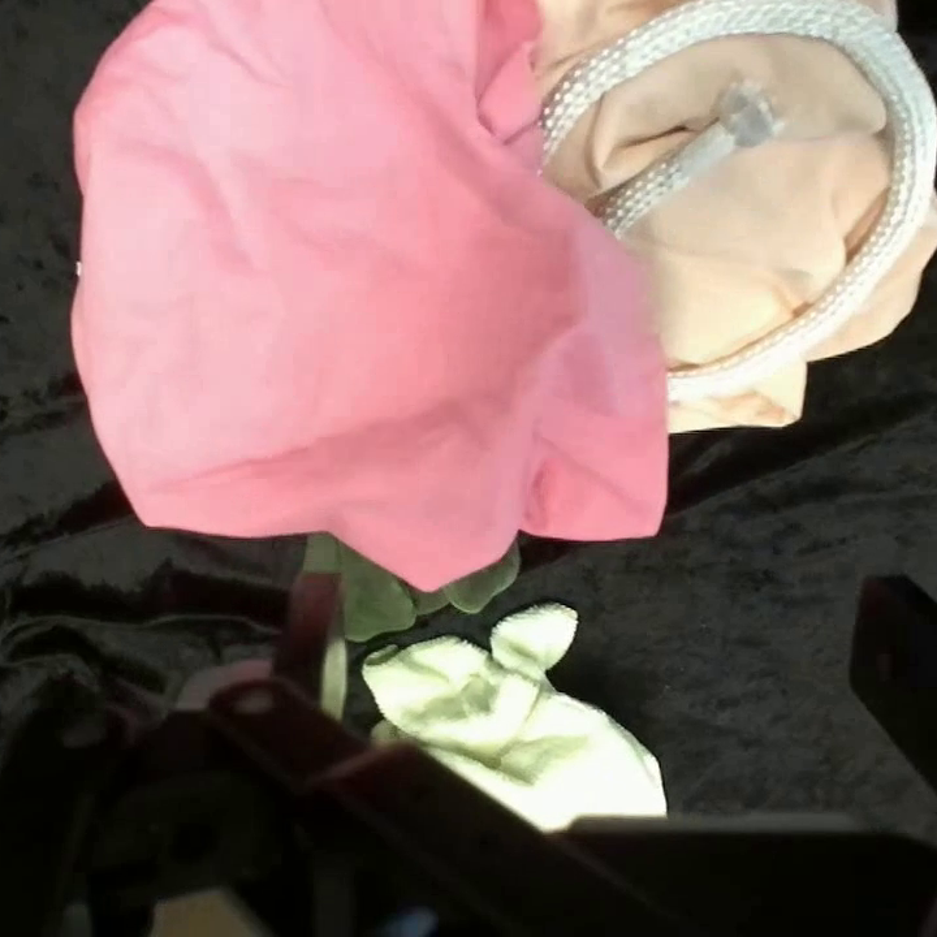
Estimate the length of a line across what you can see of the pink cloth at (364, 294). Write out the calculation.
Real size: about 22.0 cm
Edge pixels: (77, 294), (646, 294)
Size in the image = 646 - 77 = 569 px
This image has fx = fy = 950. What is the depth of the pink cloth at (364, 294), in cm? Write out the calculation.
Depth = focal length * real size / size in the image = 950 * 22.0 / 569 = 36.7 cm
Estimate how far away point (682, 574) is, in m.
0.491
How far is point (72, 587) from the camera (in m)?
0.498
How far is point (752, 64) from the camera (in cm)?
31.8
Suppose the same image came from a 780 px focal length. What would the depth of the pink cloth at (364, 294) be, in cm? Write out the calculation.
Depth = focal length * real size / size in the image = 780 * 22.0 / 569 = 30.2 cm
